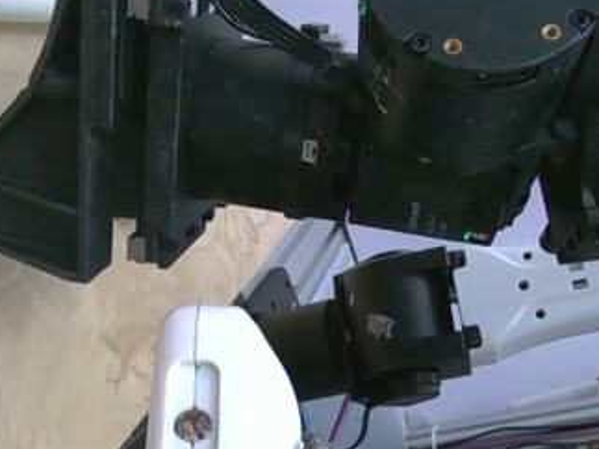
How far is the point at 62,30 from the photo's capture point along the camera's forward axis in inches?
9.62

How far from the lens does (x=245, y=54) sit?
262 millimetres

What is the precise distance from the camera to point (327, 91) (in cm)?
25.7

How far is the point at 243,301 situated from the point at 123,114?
1.028 ft

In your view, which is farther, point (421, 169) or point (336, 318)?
point (336, 318)

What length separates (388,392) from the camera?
0.46 metres

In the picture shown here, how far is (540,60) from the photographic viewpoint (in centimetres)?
18.0

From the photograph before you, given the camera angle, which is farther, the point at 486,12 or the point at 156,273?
the point at 156,273

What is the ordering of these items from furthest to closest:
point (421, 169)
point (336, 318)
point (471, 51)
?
point (336, 318), point (421, 169), point (471, 51)

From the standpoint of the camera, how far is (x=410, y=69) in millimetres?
189

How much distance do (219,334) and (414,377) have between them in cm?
35.9

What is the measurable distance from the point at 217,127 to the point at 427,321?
0.24 metres

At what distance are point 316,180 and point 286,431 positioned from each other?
15.8 cm

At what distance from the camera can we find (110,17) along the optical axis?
0.23 meters

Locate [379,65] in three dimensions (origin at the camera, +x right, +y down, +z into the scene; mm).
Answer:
(19, -38, 199)

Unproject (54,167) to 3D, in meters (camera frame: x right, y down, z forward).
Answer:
(-0.082, -0.019, 0.269)

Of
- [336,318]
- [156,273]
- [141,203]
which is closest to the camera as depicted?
[141,203]

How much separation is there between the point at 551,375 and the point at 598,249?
23.72 inches

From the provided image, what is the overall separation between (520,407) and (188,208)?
2.053ft

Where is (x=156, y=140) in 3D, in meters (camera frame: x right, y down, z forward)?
(-0.045, -0.026, 0.252)

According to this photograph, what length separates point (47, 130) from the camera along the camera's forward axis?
26.6 centimetres

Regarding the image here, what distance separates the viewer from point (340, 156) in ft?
0.84
